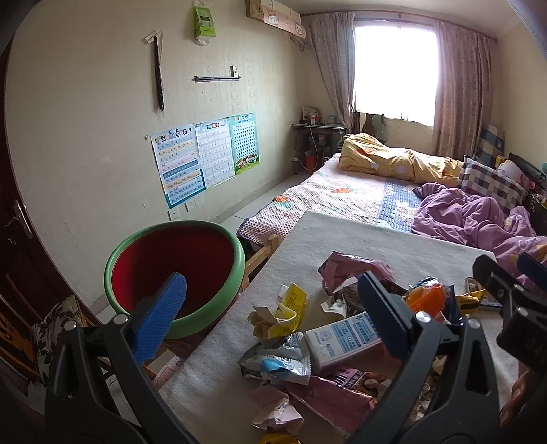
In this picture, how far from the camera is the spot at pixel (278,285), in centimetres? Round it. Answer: 33 cm
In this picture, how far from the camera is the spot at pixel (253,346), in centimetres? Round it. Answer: 23 cm
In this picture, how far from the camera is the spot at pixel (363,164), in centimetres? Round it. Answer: 161 cm
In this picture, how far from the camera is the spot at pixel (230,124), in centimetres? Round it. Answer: 181 cm
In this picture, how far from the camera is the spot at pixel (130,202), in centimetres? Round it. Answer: 120 cm
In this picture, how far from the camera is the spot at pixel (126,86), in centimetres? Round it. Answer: 91 cm
